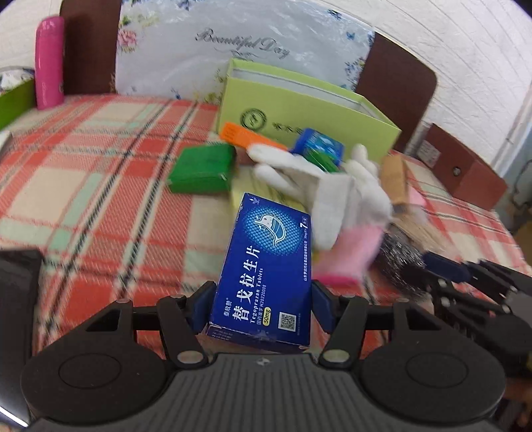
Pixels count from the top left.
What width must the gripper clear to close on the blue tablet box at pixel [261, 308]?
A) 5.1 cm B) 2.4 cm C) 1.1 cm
A

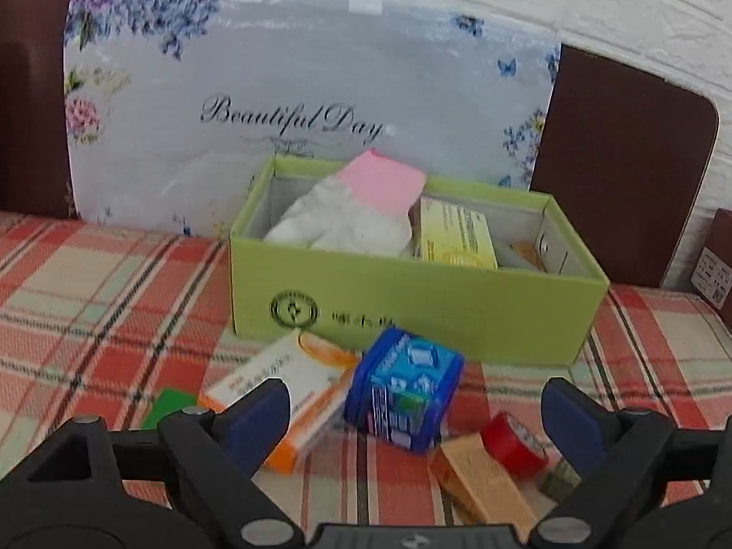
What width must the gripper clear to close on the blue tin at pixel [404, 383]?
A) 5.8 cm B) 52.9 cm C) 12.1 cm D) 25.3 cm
A

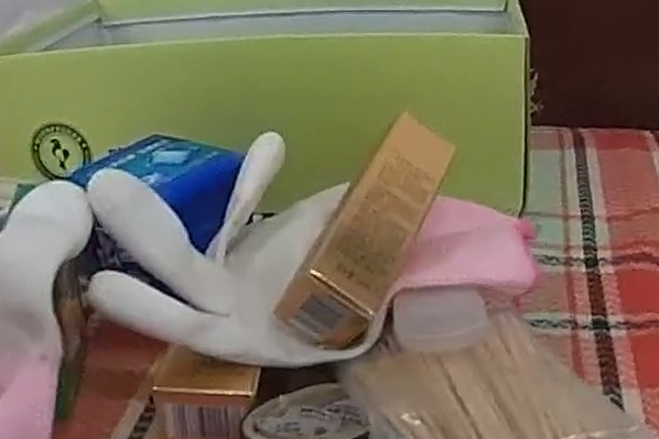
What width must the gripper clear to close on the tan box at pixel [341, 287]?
2.6 cm.

